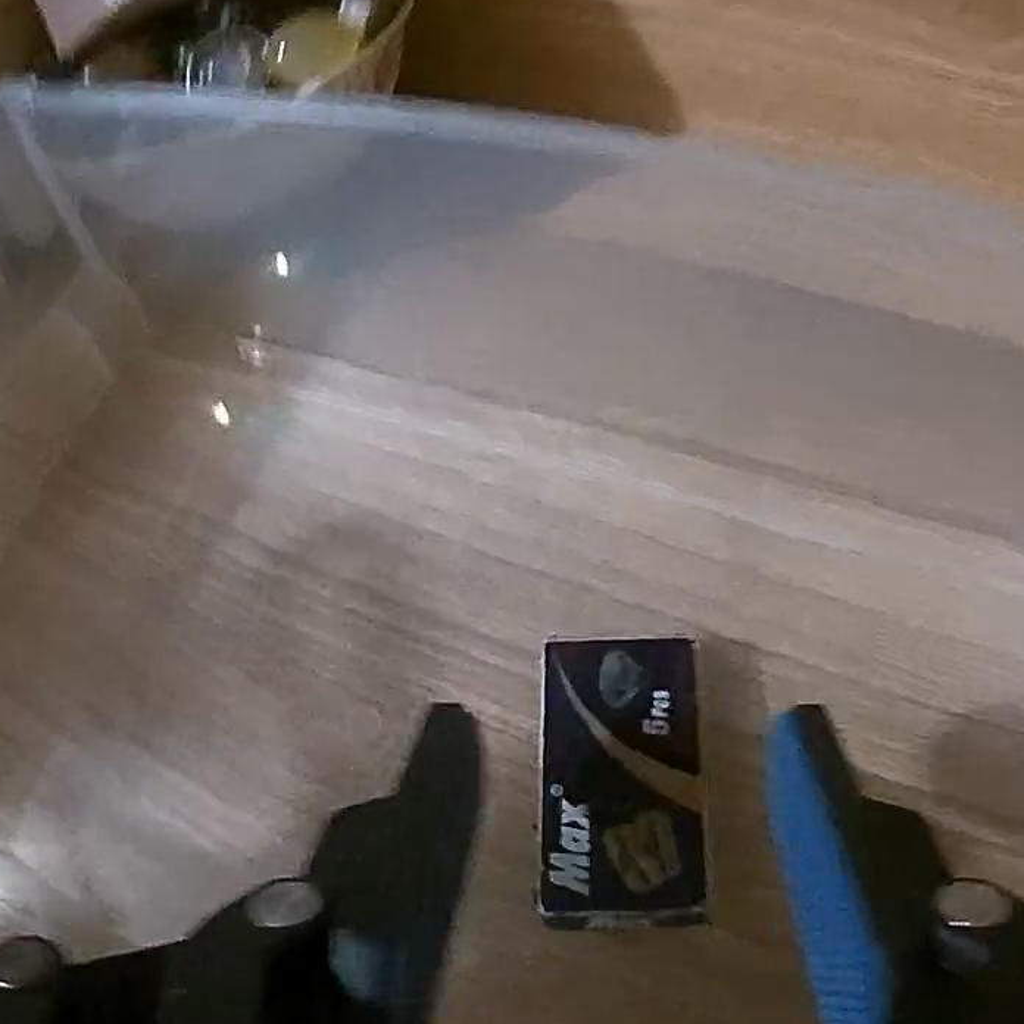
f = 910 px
The real width of the small dark box is roughly 26 mm.
From the look of it, the small dark box is 137 mm from the camera.
